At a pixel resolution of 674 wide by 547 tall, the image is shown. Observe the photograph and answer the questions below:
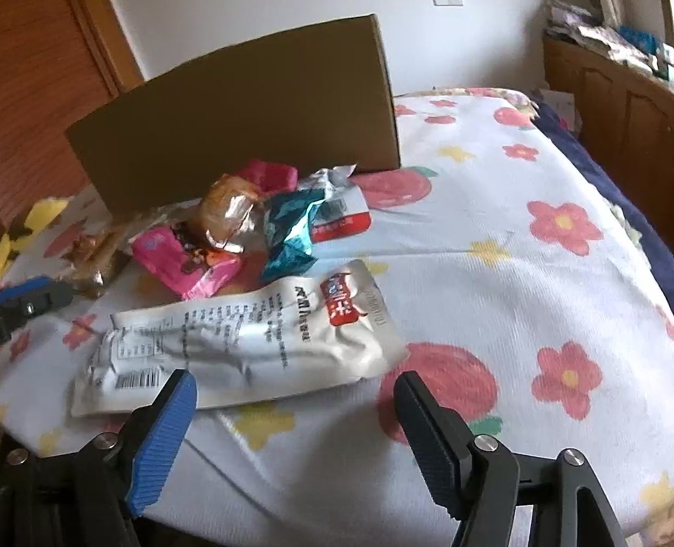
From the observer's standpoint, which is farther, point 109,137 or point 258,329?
point 109,137

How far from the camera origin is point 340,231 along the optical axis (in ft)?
0.667

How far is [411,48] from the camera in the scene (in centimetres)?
157.1

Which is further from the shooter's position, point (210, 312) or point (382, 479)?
point (210, 312)

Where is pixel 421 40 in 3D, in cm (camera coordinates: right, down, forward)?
(52.8, -132.8, 152.8)

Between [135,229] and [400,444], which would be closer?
[400,444]

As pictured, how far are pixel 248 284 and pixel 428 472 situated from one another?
0.456ft

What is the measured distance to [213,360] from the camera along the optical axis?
0.134 meters

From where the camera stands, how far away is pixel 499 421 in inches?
4.18

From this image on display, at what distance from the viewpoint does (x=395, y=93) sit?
178.5cm

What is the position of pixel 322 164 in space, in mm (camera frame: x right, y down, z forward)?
(-10, -87, 255)

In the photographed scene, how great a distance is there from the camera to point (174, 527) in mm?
91

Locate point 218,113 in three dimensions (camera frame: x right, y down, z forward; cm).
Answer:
(-8.7, -12.5, 22.3)

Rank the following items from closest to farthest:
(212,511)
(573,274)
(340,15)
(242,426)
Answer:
(212,511), (242,426), (573,274), (340,15)

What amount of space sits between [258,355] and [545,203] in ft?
0.676

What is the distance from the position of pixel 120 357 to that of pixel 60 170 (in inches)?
38.65

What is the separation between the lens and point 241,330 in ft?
0.452

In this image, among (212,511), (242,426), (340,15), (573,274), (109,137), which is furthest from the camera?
(340,15)

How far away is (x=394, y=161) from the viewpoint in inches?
9.73

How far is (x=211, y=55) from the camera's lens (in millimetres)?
188

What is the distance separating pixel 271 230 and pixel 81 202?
43.0 cm

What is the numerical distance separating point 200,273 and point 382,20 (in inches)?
76.93

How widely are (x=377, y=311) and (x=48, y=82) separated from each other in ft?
3.857
